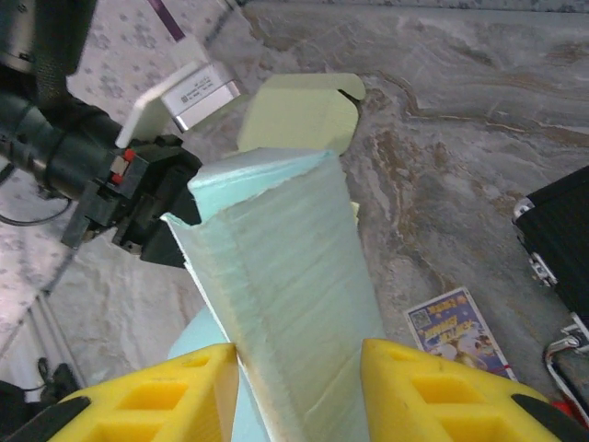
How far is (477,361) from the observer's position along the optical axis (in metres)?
0.288

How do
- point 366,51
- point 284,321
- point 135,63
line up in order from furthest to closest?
point 135,63 > point 366,51 > point 284,321

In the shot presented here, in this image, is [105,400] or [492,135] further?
[492,135]

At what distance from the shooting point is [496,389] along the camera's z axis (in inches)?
2.54

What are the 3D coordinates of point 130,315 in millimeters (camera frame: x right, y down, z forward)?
(-259, 147, 560)

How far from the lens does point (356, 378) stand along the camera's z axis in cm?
10.9

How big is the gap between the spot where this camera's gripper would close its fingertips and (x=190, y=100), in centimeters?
15.7

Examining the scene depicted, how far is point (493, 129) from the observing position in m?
0.367

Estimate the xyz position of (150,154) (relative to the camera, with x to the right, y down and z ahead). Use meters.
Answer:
(-0.081, -0.038, 0.200)

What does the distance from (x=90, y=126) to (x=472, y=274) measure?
0.326 meters

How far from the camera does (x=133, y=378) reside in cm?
7.2

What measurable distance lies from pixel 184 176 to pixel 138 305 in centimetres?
41.8

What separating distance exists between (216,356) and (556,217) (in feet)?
0.886

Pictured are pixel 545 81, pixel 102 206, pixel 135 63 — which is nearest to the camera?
pixel 102 206

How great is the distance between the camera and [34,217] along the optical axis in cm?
67.5

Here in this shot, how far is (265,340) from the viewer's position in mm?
86

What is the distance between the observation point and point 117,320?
572 millimetres

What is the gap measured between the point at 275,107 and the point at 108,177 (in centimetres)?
36.7

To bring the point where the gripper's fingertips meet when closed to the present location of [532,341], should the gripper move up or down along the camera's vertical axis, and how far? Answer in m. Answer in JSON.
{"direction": "down", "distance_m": 0.062}

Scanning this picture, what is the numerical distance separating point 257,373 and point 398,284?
0.297 m

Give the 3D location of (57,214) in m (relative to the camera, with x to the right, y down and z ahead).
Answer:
(-0.455, -0.014, 0.680)

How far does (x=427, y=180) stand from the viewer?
1.263 ft

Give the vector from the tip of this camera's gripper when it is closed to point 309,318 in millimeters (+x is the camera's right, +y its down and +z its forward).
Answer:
(3, -10, 2)

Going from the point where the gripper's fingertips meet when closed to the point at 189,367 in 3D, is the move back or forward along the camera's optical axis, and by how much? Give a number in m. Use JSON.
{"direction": "back", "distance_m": 0.018}

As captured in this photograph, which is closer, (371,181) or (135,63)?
(371,181)

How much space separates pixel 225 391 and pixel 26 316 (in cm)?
85.6

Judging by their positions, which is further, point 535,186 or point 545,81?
point 545,81
